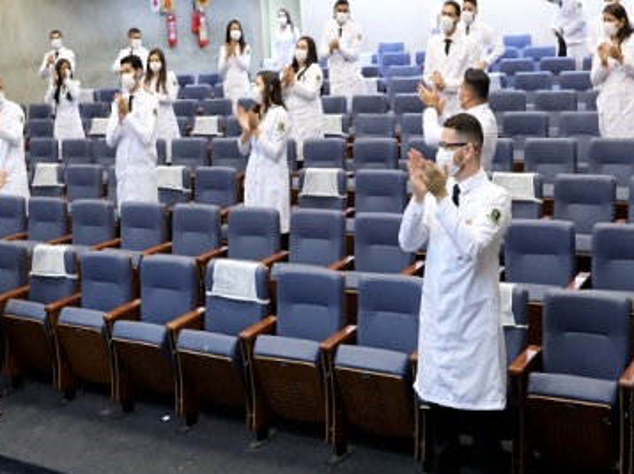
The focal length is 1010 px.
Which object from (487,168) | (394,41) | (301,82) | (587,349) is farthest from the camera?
(394,41)

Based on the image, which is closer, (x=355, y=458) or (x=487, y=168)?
(x=355, y=458)

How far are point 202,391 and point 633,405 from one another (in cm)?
248

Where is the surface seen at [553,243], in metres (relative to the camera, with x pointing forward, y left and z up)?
(5.98, -1.37, -0.03)

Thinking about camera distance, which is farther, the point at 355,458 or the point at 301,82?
the point at 301,82

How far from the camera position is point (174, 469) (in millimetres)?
5514

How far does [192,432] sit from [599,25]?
363 inches

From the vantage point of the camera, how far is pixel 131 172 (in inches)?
361

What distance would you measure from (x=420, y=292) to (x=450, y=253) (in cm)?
99

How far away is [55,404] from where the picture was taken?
6583 millimetres

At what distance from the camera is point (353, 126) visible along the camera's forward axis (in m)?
10.3

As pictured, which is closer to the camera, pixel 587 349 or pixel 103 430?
pixel 587 349

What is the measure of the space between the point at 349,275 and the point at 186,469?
5.07 ft

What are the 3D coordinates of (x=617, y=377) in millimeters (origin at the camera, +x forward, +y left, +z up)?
(4975, -1438, -672)

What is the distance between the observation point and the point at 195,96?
1351 centimetres

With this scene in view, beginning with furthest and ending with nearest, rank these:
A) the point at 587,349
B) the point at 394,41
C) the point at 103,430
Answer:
the point at 394,41 → the point at 103,430 → the point at 587,349

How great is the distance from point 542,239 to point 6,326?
3.55 meters

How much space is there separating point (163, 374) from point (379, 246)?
1562 millimetres

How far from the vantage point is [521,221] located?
6.07 meters

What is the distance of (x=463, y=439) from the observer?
552 centimetres

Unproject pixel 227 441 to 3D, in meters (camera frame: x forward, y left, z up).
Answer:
(5.81, 0.51, -1.16)

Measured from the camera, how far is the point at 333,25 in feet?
40.0

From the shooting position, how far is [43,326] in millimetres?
6556
